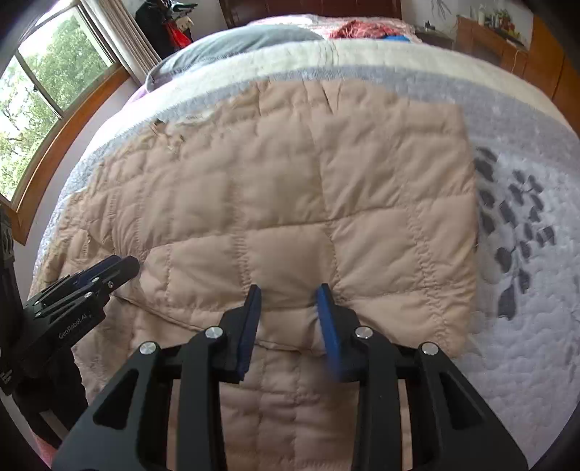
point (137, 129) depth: 323 millimeters.
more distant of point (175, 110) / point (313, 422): Point (175, 110).
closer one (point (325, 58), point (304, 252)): Point (304, 252).
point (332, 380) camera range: 102 millimeters.
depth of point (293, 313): 115 millimeters.
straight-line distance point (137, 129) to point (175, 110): 105 millimeters.
